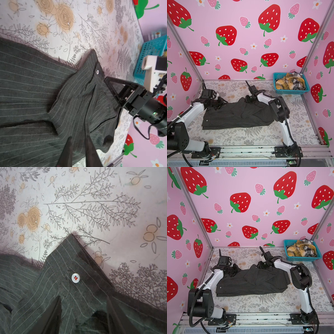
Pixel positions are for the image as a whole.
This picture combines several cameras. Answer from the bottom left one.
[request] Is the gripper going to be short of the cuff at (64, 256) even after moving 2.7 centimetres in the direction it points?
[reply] yes
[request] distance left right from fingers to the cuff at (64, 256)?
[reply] 2.7 centimetres to the left
